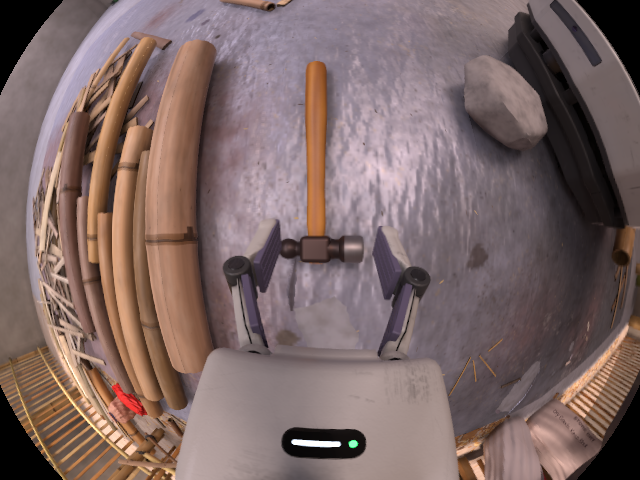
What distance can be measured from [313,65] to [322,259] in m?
0.266

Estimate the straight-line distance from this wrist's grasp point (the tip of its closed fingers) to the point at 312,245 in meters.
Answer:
0.098

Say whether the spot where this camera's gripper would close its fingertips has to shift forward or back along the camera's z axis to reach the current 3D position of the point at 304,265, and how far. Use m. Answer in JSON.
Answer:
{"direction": "forward", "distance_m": 0.128}

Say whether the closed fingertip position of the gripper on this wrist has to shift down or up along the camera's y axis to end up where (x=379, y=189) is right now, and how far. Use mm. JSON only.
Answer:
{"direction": "up", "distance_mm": 67}

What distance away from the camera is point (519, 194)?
0.231 metres

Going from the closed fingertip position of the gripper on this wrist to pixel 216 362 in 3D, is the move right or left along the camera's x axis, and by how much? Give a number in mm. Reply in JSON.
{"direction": "left", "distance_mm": 34}

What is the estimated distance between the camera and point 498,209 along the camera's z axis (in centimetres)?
23.7

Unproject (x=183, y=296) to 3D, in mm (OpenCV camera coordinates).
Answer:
(-171, 71, 221)

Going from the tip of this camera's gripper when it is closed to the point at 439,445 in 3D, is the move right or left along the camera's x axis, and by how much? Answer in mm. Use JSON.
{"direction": "right", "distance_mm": 24}

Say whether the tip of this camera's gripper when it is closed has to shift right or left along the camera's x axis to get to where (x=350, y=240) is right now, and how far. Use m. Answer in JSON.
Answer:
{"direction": "right", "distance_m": 0.028}

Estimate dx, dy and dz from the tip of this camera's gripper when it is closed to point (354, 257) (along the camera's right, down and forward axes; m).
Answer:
(0.032, 0.015, 0.092)

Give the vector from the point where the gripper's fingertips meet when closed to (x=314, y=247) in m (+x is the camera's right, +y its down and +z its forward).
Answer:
(-0.011, 0.004, 0.097)

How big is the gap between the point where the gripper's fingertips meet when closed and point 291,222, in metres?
0.135

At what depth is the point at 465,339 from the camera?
9.86 inches

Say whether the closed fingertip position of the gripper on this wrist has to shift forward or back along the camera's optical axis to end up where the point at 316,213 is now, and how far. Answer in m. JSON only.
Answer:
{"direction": "forward", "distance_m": 0.101}

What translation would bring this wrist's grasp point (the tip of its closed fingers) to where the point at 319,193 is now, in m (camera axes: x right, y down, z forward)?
(-0.006, -0.057, 0.101)

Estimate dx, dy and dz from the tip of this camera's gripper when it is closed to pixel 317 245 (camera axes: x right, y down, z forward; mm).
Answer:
(-8, 2, 97)

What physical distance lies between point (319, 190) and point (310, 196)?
0.012 meters

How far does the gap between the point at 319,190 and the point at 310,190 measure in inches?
0.41

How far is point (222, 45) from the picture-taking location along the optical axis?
25.7cm
